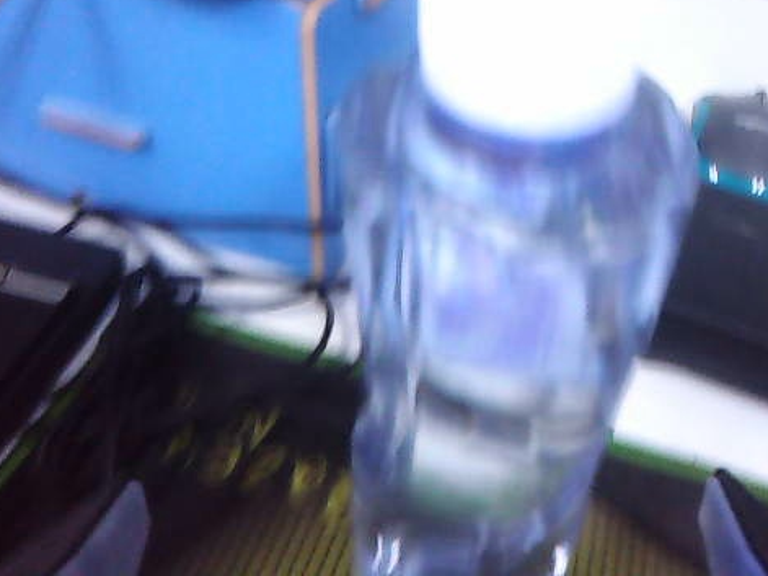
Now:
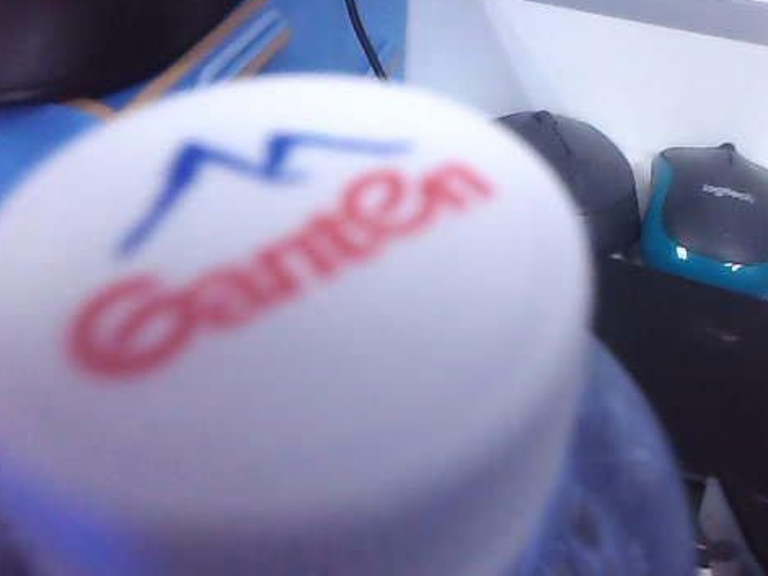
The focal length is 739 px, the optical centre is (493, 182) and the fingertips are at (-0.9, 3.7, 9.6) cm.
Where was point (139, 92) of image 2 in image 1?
out of view
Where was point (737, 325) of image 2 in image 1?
[754, 223]
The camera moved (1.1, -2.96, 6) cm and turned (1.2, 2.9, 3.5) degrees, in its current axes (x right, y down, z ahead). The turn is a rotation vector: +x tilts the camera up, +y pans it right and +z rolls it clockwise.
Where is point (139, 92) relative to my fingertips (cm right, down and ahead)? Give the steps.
Match in image 1: out of view, so can't triangulate
Estimated depth ≈ 16.8 cm
Right of the camera = (x − centre x) × depth ÷ focal length = (139 − 493) × 16.8 ÷ 739 = -8.0 cm
Down from the camera = (y − centre y) × depth ÷ focal length = (92 − 182) × 16.8 ÷ 739 = -2.0 cm
From the fingertips = (right, down, depth) − fingertips = (-8.0, -2.0, 16.8) − (-0.9, 3.7, 9.6) = (-7.1, -5.7, 7.2) cm
Between the fingers? no
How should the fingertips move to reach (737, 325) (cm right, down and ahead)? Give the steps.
Match in image 1: (754, 223)
Lens distortion: small
Corrected for the turn = (754, 223) rotated by (-1.2, -2.9, -3.5) degrees = (715, 223)
Disparity in y = 223 − 325 = -102 px
Pixels from centre = 223 − 182 = 41 px
Depth = (focal length × move down − pixels from centre × move ahead) ÷ disparity = (739 × (-2.96) − 41 × 6) ÷ (-102) = (-2187.44 − 246) ÷ (-102) = -2433.44 ÷ (-102) = 23.9 cm
Right of the camera = (x − centre x) × depth ÷ focal length = (737 − 493) × 23.9 ÷ 739 = 7.9 cm
Down from the camera = (y − centre y) × depth ÷ focal length = (325 − 182) × 23.9 ÷ 739 = 4.6 cm
From the fingertips = (right, down, depth) − fingertips = (7.9, 4.6, 23.9) − (-0.9, 3.7, 9.6) = (8.8, 0.9, 14.3) cm
Between the fingers? no
